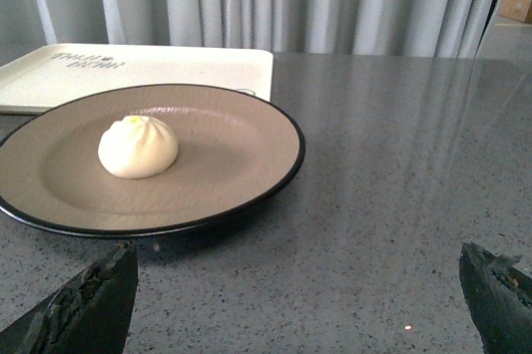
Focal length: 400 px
Horizontal alignment with the plate at <229, 172> requires moving which way, left or right?

Left

Say whether the bun at <139, 147> is left of the gripper.

Yes

Please estimate how far the bun at <139, 147> lies ahead of the gripper tips along its pointing axis. Answer in cm. Round it.

About 18 cm

